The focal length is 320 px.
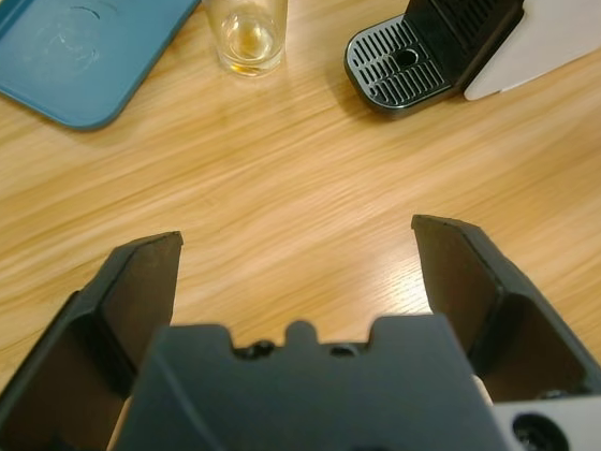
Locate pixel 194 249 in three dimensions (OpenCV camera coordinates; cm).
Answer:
(-9.2, 2.1, 27.4)

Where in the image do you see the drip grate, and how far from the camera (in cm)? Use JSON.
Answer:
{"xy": [398, 64], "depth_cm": 30.1}

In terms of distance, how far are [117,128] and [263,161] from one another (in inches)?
5.40

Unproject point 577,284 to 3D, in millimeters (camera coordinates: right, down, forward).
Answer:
(249, 52, 283)

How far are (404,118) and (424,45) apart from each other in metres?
0.062

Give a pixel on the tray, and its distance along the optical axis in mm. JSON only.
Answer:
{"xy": [64, 53], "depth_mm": 310}

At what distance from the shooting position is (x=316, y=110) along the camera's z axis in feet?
1.031

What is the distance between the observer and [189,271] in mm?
269

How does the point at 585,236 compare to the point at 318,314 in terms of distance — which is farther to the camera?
the point at 585,236

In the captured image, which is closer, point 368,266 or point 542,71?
point 368,266

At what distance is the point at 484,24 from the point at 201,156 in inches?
9.60

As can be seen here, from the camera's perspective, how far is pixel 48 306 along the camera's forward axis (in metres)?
0.254

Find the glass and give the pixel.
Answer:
[244,26]

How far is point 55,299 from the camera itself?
0.256 m

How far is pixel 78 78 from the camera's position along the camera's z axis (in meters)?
0.304

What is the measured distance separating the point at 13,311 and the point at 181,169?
183mm

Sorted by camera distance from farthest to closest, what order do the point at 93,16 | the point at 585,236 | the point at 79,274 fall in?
1. the point at 93,16
2. the point at 585,236
3. the point at 79,274

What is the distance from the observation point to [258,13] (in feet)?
0.834

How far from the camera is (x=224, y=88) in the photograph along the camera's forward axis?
31.5 cm

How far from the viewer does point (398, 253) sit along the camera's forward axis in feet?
0.927
